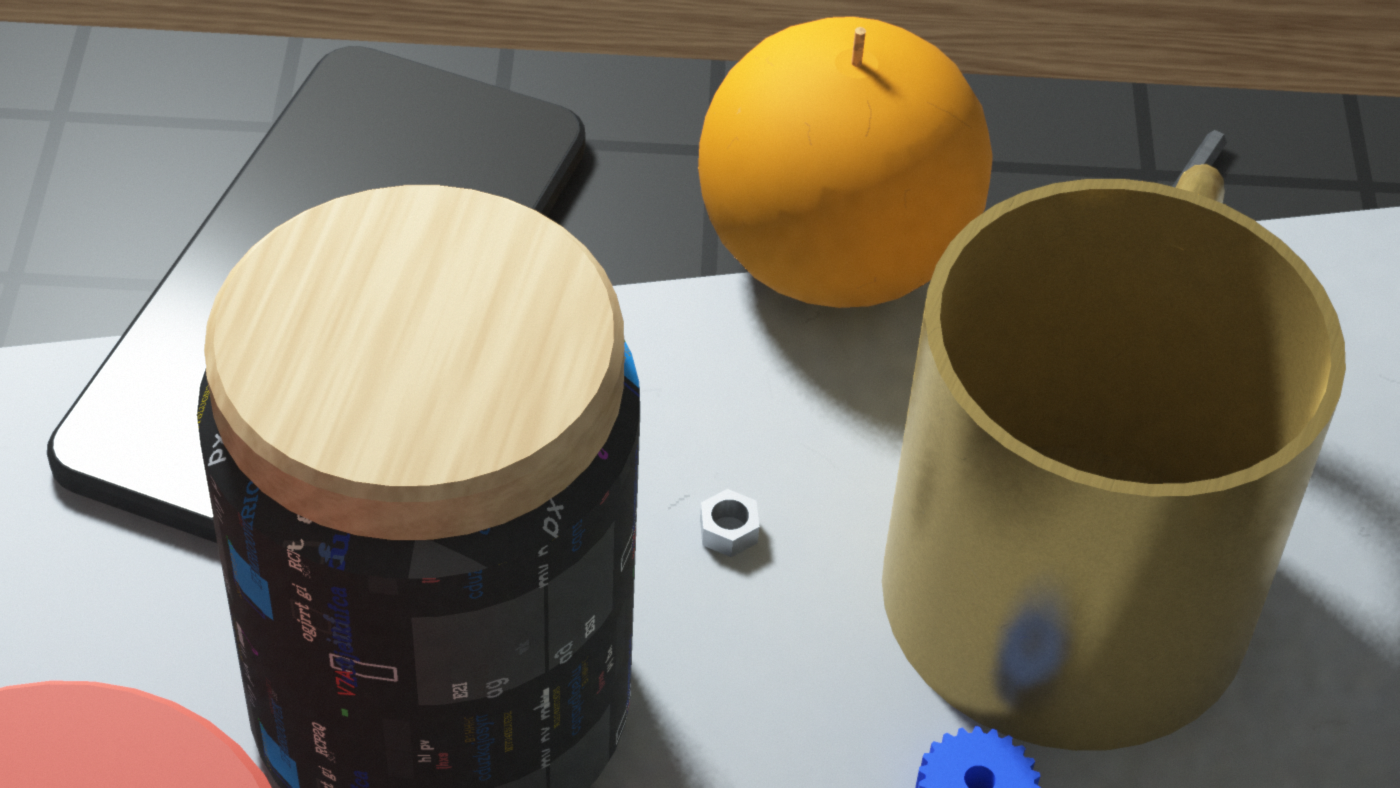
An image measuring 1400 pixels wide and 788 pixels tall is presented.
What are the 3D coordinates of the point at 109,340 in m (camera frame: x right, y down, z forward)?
(-0.144, -0.013, 0.618)

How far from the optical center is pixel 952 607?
0.54 m

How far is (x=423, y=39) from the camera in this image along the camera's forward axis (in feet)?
6.35

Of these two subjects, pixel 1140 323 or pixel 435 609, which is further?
pixel 1140 323

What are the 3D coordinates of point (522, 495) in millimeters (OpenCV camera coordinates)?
(-31, 18, 447)

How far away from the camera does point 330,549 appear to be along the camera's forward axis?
17.75 inches

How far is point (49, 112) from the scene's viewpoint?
2.191ft

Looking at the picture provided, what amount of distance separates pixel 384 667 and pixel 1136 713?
0.17 metres

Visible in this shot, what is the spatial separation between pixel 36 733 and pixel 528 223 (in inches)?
5.40

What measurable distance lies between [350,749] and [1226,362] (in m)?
0.21

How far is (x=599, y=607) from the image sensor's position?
19.27 inches

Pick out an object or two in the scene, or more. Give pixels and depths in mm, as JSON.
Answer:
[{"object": "jar", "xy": [425, 494], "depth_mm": 438}]

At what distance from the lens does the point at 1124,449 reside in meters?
0.60

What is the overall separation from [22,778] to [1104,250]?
0.27 meters

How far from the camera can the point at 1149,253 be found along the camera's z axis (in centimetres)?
54.9

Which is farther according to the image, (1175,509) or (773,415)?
(773,415)

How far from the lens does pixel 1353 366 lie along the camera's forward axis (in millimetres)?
629

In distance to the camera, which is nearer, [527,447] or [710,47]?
[527,447]
